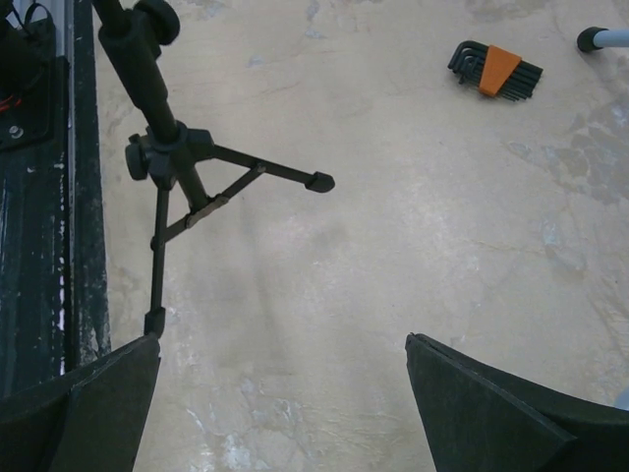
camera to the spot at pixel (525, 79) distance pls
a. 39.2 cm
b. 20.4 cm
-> a.
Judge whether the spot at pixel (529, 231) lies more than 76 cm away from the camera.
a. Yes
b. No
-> b.
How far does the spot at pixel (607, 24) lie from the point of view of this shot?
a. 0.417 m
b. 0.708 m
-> a.
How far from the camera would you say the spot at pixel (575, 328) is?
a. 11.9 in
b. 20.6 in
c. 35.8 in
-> a.
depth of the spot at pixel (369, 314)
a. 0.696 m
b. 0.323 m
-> b.
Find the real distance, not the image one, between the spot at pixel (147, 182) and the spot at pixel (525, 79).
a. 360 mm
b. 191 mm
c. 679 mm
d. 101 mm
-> a.
